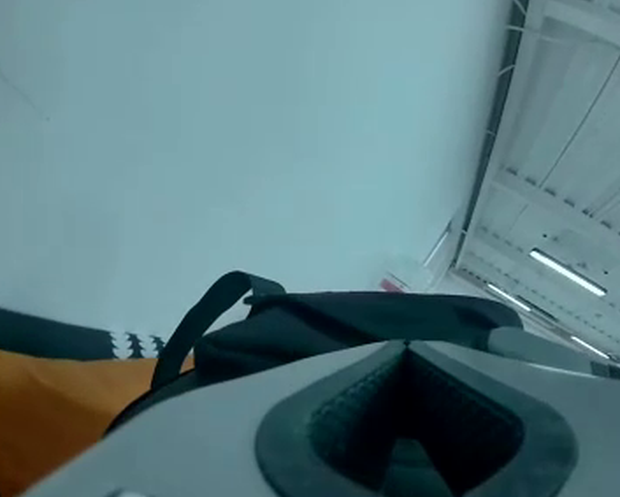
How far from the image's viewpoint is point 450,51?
2.602 ft

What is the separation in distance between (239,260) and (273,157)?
0.281 metres

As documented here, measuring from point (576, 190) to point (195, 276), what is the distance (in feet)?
9.810

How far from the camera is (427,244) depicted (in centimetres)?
239.0

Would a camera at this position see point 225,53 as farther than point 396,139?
No

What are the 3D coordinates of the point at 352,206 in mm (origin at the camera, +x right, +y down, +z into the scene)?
(151, -156, 976)

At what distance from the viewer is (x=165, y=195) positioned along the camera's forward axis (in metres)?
0.486

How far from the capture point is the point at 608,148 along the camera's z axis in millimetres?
1056

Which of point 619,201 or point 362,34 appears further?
point 619,201

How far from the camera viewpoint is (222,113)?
0.460m

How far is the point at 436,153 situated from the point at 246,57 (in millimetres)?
1204

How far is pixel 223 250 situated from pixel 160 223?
0.180 m

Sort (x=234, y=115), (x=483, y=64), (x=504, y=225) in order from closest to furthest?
1. (x=234, y=115)
2. (x=483, y=64)
3. (x=504, y=225)

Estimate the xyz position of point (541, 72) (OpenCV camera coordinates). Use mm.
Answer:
(1510, -1228, 1102)

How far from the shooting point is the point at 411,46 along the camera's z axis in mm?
652

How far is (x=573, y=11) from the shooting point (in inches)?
21.98

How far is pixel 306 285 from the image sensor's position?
106.4 cm
